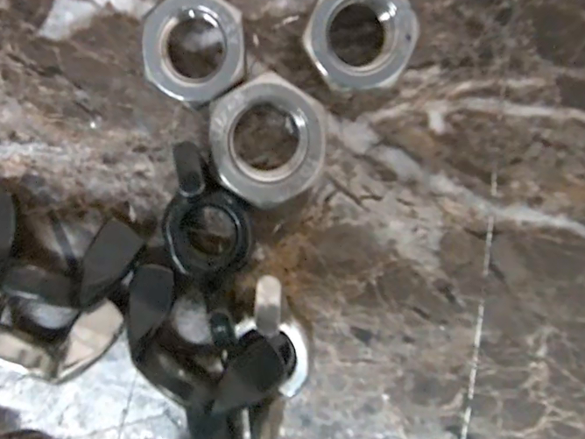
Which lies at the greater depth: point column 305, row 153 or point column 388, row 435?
point column 388, row 435
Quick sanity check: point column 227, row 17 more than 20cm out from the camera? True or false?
False.
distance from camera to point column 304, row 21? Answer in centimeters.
12.5
